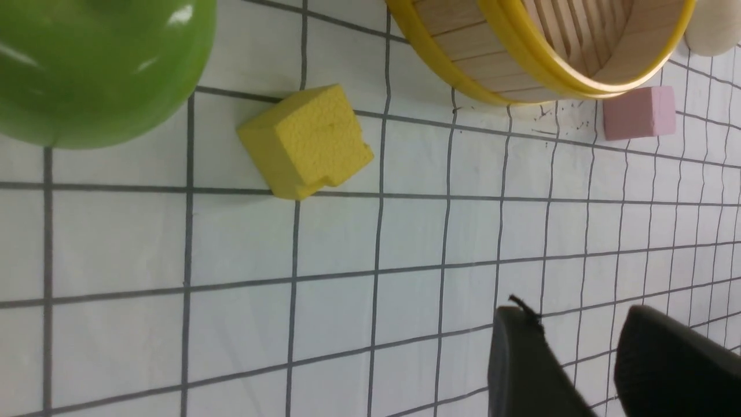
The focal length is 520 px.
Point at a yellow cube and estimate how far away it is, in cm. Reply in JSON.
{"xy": [310, 151], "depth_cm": 19.9}
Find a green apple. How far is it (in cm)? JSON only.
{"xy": [104, 58], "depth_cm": 12.9}
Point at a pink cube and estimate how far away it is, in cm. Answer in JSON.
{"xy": [639, 112], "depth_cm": 37.7}
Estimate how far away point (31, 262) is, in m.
0.18
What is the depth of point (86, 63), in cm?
12.7
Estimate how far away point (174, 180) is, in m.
0.20
